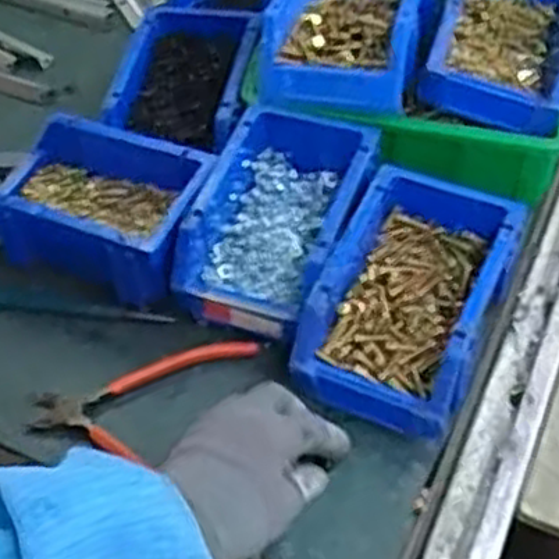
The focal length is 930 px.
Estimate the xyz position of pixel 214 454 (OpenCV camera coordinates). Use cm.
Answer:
(-3.5, 9.5, 50.9)

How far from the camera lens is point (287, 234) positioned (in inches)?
26.98

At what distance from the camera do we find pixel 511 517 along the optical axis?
577 mm

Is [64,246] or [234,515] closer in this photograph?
[234,515]

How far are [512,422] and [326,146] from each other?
246mm

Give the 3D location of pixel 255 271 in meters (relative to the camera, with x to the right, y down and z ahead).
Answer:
(-0.017, -0.005, 0.657)

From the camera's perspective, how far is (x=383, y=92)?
677mm

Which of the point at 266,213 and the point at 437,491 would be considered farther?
the point at 266,213

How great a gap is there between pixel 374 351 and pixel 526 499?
129mm

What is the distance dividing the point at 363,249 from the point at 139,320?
165 millimetres

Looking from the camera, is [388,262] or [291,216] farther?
[291,216]

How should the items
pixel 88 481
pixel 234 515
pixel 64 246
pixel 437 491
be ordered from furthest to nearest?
pixel 64 246 > pixel 437 491 > pixel 234 515 > pixel 88 481

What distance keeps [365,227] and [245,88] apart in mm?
157

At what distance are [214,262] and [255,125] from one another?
115mm

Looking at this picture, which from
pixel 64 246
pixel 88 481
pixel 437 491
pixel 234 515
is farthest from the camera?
pixel 64 246

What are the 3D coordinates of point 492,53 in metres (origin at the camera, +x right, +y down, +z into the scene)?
(0.162, -0.172, 0.714)

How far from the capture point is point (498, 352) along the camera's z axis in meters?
0.651

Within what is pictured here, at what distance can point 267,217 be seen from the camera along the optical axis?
0.690 metres

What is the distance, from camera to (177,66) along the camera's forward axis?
2.529 ft

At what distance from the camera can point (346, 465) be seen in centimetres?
58.6

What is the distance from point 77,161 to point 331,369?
270mm

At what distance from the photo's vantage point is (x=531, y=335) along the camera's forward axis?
0.661m

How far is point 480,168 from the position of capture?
0.698 m
